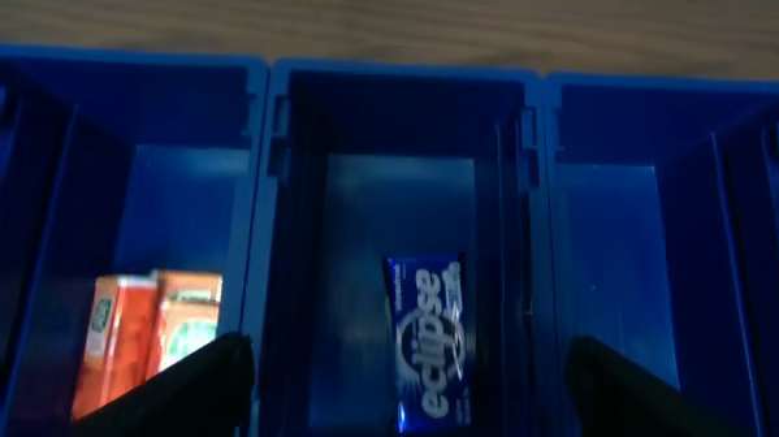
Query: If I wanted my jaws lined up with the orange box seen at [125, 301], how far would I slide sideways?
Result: left 127 millimeters
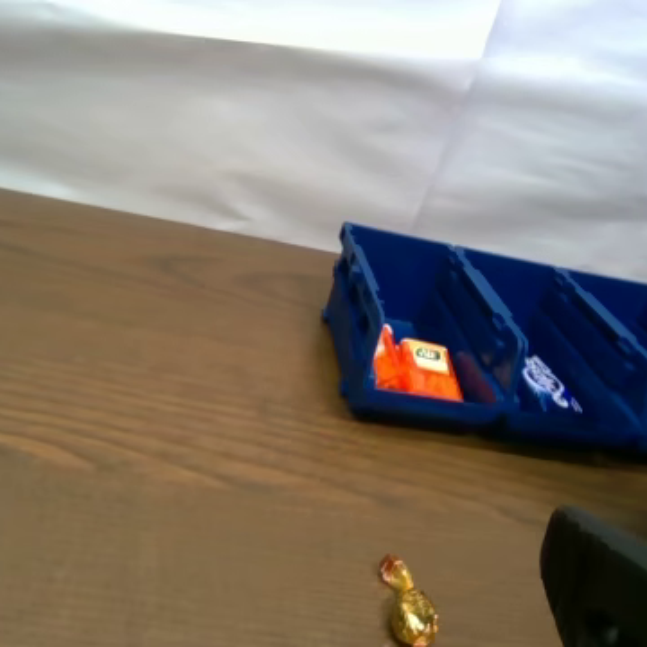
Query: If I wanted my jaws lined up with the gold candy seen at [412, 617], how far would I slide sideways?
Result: right 68 millimeters
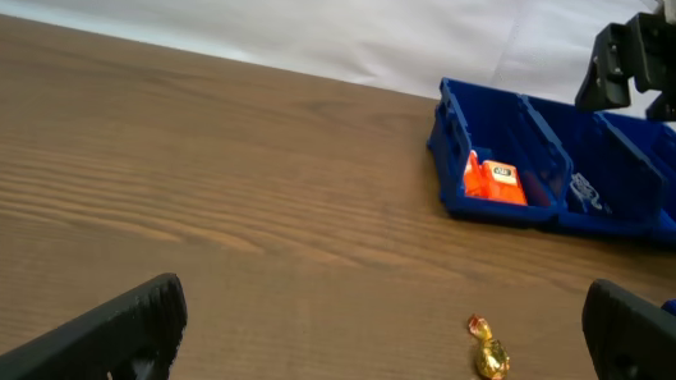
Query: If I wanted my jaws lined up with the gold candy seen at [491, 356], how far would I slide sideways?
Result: right 68 millimeters
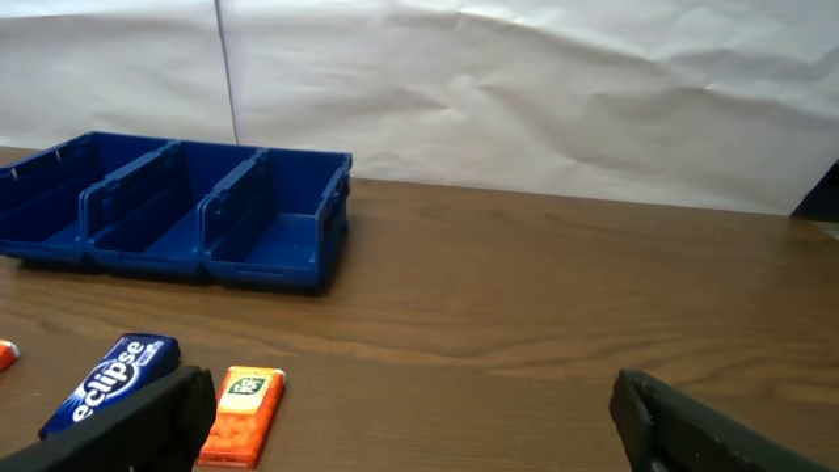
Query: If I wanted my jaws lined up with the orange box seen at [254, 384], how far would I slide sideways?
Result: left 106 millimeters
